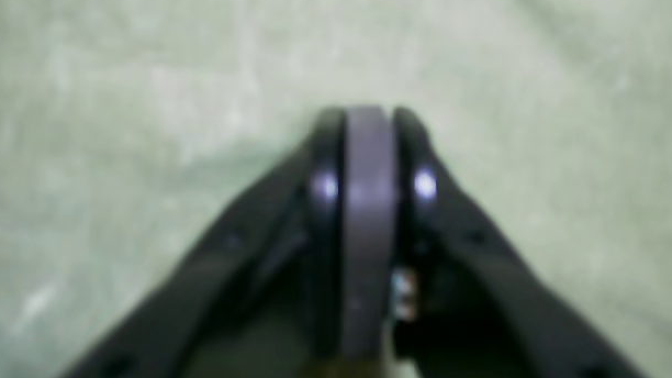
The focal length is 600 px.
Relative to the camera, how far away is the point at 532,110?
0.451 ft

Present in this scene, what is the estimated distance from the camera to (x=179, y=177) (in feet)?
0.40

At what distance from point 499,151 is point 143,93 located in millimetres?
78

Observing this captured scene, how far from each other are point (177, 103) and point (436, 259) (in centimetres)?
6.2

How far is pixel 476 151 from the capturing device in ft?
0.44

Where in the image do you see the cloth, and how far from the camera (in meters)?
(629, 2), 0.143 meters

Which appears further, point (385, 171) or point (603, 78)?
point (603, 78)

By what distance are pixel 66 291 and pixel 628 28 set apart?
139mm

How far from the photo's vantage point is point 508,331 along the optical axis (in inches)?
2.78

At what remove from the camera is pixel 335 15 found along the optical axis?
12.8 cm

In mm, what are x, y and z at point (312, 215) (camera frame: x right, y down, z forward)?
(-4, 4, 97)

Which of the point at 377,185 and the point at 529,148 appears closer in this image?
the point at 377,185

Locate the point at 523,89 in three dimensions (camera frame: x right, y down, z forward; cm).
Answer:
(4.4, -2.3, 13.7)

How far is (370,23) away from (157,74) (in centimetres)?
4.6

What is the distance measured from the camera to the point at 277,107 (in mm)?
125

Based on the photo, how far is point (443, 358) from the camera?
0.300 feet

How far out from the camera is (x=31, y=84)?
115 mm
